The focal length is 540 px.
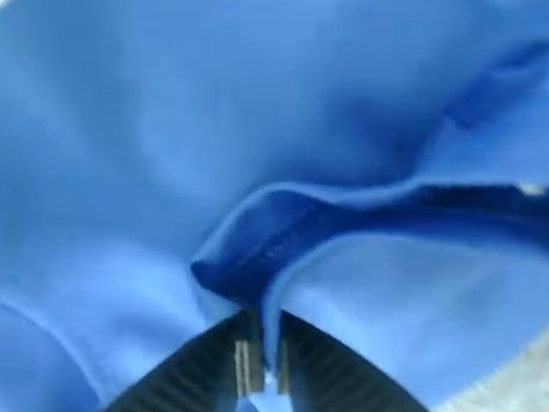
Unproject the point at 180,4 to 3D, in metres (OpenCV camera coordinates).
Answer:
(-0.016, -0.035, 0.098)

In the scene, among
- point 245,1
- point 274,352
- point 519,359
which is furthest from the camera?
point 519,359

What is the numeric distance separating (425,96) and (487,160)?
0.019 meters

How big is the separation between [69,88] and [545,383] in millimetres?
171

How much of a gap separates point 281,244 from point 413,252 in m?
0.032

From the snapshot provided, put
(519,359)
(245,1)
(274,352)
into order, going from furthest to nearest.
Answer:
(519,359) → (274,352) → (245,1)

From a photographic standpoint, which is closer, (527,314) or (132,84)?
(132,84)

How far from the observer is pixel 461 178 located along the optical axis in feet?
0.374

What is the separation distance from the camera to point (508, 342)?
0.473ft

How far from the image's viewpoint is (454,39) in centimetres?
11.4

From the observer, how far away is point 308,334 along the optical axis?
0.120 metres

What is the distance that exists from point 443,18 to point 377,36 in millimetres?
14

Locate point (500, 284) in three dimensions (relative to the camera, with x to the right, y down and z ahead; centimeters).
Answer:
(5.7, 2.0, 13.6)

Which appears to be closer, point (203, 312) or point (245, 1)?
point (245, 1)

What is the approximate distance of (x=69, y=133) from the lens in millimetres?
105

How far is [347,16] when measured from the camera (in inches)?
4.19

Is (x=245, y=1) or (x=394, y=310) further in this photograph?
(x=394, y=310)

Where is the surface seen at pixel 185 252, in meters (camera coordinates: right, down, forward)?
(-0.020, 0.011, 0.124)

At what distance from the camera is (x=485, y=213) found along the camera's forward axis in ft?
0.409

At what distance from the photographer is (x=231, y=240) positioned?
0.124 metres

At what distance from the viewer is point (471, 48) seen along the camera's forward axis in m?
0.116

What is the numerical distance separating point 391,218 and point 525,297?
0.154 feet
